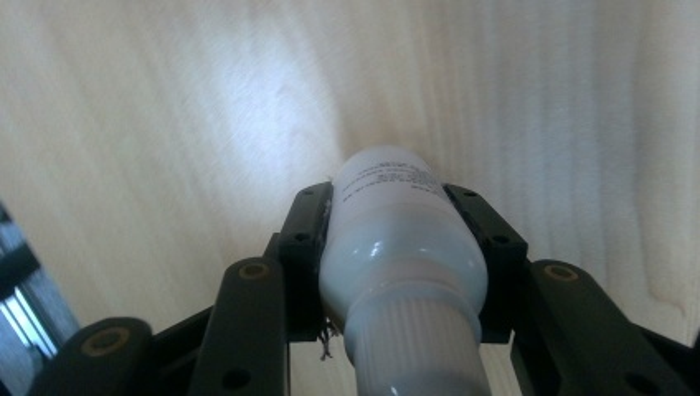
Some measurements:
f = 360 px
The surface at (426, 28) and the white bottle: which one is nearer to the camera?
Answer: white bottle
